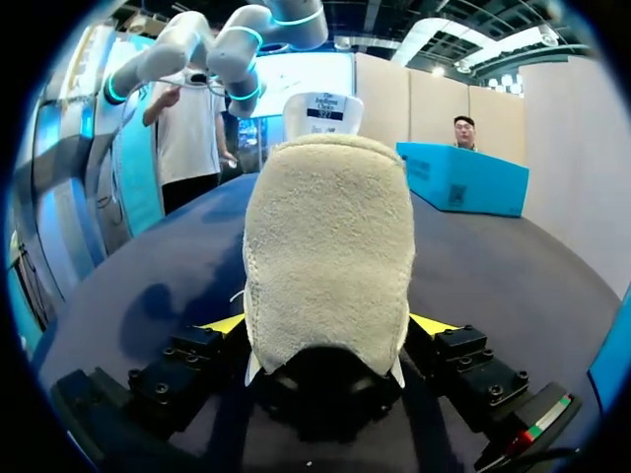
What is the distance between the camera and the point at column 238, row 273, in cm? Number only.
20.4

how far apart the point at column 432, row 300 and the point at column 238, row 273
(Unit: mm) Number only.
194

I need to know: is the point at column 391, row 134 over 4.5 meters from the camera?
No.

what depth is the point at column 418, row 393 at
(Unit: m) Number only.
0.092

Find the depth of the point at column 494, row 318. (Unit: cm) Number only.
13.2

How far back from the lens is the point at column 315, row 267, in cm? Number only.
6.1

